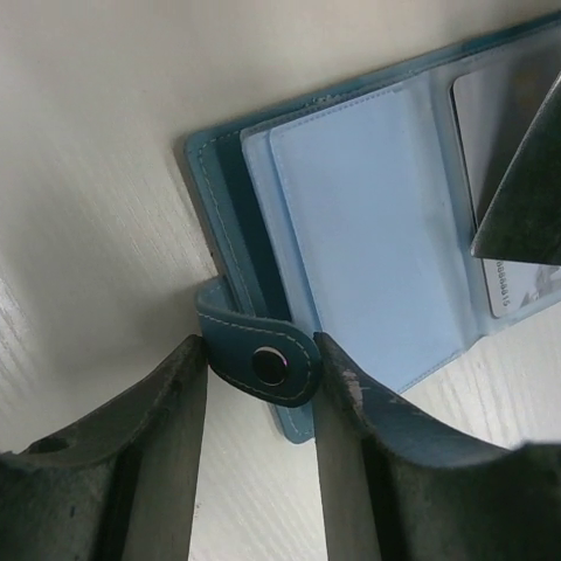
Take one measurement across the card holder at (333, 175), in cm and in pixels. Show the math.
Physical size ≈ 10.1 cm
Opposite edges: (361, 75), (458, 354)
Size in the image = √((458 − 361)² + (354 − 75)²) = 295 px
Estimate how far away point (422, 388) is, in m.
0.19
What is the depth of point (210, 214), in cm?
14.0
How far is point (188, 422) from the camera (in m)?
0.11
